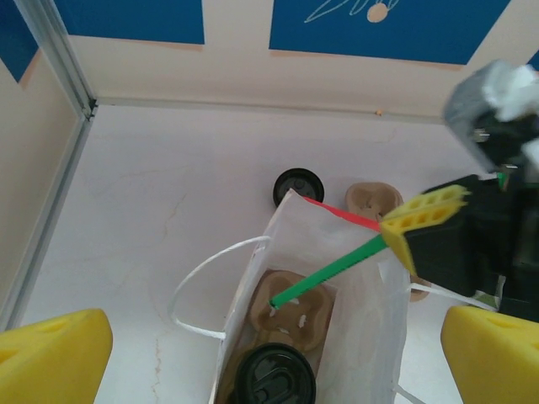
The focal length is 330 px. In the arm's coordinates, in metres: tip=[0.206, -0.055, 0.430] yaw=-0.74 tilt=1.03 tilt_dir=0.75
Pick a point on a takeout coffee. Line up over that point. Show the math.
Takeout coffee: pixel (274, 380)
Where the gripper would land: (242, 390)
Error right in the image ≈ 0.032 m
Error up in the image ≈ 0.009 m
Image right, in the arm's axes = (cos(yaw), sin(yaw)) = (cos(-0.74), sin(-0.74)) = (0.738, -0.674)
Image up, in the arm's axes = (-sin(yaw), cos(yaw)) = (0.674, 0.738)
Move = error right × image right + error up × image up = 0.032 × (0.738, -0.674) + 0.009 × (0.674, 0.738) = (0.030, -0.015) m
Target = tip + move = (0.206, -0.055) + (0.030, -0.015) = (0.236, -0.070) m
Distance to move = √(0.030² + (-0.015)²) = 0.034 m
Lined up already (within 0.02 m)? 0.034 ≥ 0.02, so no
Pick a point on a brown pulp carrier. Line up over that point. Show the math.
Brown pulp carrier: pixel (290, 316)
Where the gripper would land: (242, 390)
Error right in the image ≈ 0.074 m
Error up in the image ≈ 0.108 m
Image right, in the arm's axes = (cos(yaw), sin(yaw)) = (cos(-0.74), sin(-0.74)) = (0.738, -0.674)
Image up, in the arm's axes = (-sin(yaw), cos(yaw)) = (0.674, 0.738)
Move = error right × image right + error up × image up = 0.074 × (0.738, -0.674) + 0.108 × (0.674, 0.738) = (0.127, 0.030) m
Target = tip + move = (0.206, -0.055) + (0.127, 0.030) = (0.333, -0.025) m
Distance to move = √(0.127² + 0.030²) = 0.130 m
Lined up already (within 0.02 m)? 0.130 ≥ 0.02, so no
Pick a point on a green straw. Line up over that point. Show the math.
Green straw: pixel (328, 273)
Where the gripper would land: (242, 390)
Error right in the image ≈ 0.070 m
Error up in the image ≈ 0.086 m
Image right, in the arm's axes = (cos(yaw), sin(yaw)) = (cos(-0.74), sin(-0.74)) = (0.738, -0.674)
Image up, in the arm's axes = (-sin(yaw), cos(yaw)) = (0.674, 0.738)
Move = error right × image right + error up × image up = 0.070 × (0.738, -0.674) + 0.086 × (0.674, 0.738) = (0.110, 0.016) m
Target = tip + move = (0.206, -0.055) + (0.110, 0.016) = (0.316, -0.039) m
Distance to move = √(0.110² + 0.016²) = 0.111 m
Lined up already (within 0.02 m)? 0.111 ≥ 0.02, so no
